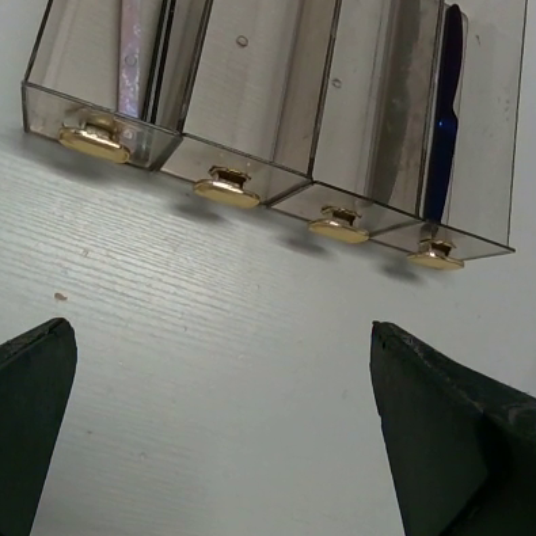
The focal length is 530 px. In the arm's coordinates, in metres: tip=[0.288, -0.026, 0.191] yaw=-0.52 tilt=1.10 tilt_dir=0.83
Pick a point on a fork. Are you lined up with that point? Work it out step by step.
Fork: pixel (130, 38)
Spot straight below the gripper: (106, 350)
Error right in the image: about 0.001 m
Error up in the image: about 0.190 m
Image right, in the arm's axes = (cos(yaw), sin(yaw)) = (cos(-0.52), sin(-0.52)) = (0.868, -0.497)
Image up, in the arm's axes = (-sin(yaw), cos(yaw)) = (0.497, 0.868)
Move = error right * image right + error up * image up = 0.001 * (0.868, -0.497) + 0.190 * (0.497, 0.868) = (0.095, 0.164) m
Target = tip + move = (0.288, -0.026) + (0.095, 0.164) = (0.383, 0.138) m
Length of the move = sqrt(0.095^2 + 0.164^2) = 0.190 m
Lined up (within 0.02 m)? 0.190 >= 0.02, so no
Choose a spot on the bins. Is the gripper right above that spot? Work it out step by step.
Bins: pixel (250, 167)
Spot straight below the gripper: (106, 350)
Error right in the image: about 0.063 m
Error up in the image: about 0.101 m
Image right, in the arm's axes = (cos(yaw), sin(yaw)) = (cos(-0.52), sin(-0.52)) = (0.868, -0.497)
Image up, in the arm's axes = (-sin(yaw), cos(yaw)) = (0.497, 0.868)
Move = error right * image right + error up * image up = 0.063 * (0.868, -0.497) + 0.101 * (0.497, 0.868) = (0.105, 0.056) m
Target = tip + move = (0.288, -0.026) + (0.105, 0.056) = (0.393, 0.030) m
Length of the move = sqrt(0.105^2 + 0.056^2) = 0.119 m
Lined up (within 0.02 m)? 0.119 >= 0.02, so no
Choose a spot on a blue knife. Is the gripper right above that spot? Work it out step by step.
Blue knife: pixel (443, 121)
Spot straight below the gripper: (106, 350)
Error right in the image: about 0.255 m
Error up in the image: about 0.186 m
Image right, in the arm's axes = (cos(yaw), sin(yaw)) = (cos(-0.52), sin(-0.52)) = (0.868, -0.497)
Image up, in the arm's axes = (-sin(yaw), cos(yaw)) = (0.497, 0.868)
Move = error right * image right + error up * image up = 0.255 * (0.868, -0.497) + 0.186 * (0.497, 0.868) = (0.314, 0.035) m
Target = tip + move = (0.288, -0.026) + (0.314, 0.035) = (0.602, 0.009) m
Length of the move = sqrt(0.314^2 + 0.035^2) = 0.316 m
Lined up (within 0.02 m)? 0.316 >= 0.02, so no
